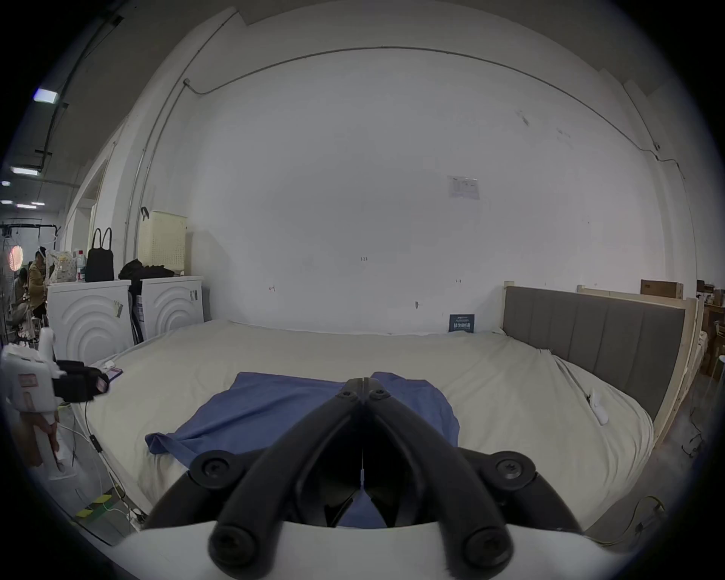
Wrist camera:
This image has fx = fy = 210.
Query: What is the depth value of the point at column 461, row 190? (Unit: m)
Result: approximately 1.23 m
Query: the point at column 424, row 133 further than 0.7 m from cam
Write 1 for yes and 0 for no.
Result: 1
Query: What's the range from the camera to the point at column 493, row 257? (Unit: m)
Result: approximately 1.24 m
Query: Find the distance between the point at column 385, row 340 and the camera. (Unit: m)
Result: approximately 1.14 m
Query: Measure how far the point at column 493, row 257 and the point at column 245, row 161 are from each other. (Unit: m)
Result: approximately 2.05 m
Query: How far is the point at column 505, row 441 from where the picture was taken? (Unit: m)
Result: approximately 0.33 m
